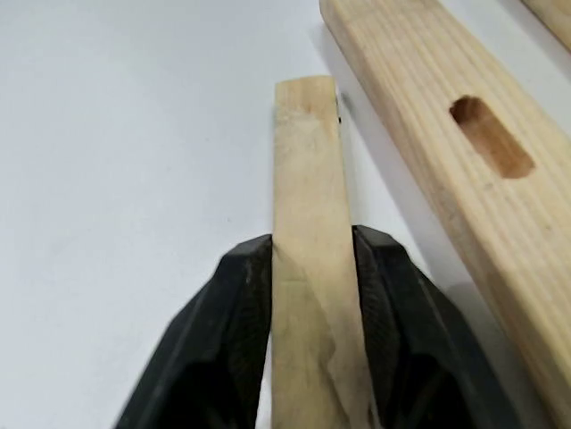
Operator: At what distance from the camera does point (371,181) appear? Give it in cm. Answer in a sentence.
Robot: In camera coordinates, point (371,181) has a depth of 11.4 cm.
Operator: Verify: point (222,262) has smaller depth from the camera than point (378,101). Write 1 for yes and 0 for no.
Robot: 1
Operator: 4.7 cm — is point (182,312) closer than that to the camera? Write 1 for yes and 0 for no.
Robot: 0
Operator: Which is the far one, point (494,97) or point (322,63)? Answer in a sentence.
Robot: Of point (494,97) and point (322,63), the one farther from the camera is point (322,63).
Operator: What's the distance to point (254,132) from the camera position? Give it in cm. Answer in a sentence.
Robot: Point (254,132) appears at a camera distance of 12.8 cm.
